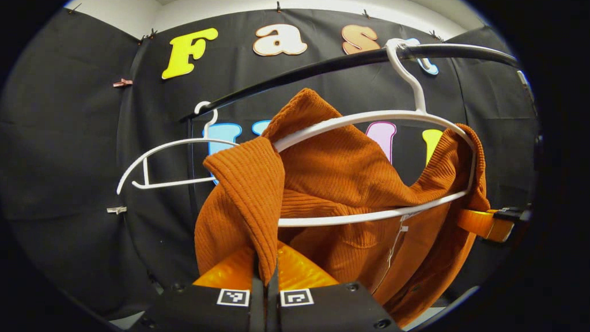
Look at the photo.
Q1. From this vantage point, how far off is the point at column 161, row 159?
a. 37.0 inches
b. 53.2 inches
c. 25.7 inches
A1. c

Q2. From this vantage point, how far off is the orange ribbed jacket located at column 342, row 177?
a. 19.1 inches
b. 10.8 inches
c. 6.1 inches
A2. c

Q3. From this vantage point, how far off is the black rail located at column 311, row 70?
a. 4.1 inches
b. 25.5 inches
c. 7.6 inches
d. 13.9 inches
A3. c

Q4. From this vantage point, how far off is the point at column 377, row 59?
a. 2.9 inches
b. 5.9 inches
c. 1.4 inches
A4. b

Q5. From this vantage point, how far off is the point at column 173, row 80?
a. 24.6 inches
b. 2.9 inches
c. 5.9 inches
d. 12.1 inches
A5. a

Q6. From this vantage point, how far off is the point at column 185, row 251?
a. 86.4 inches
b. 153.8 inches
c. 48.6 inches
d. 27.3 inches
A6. d

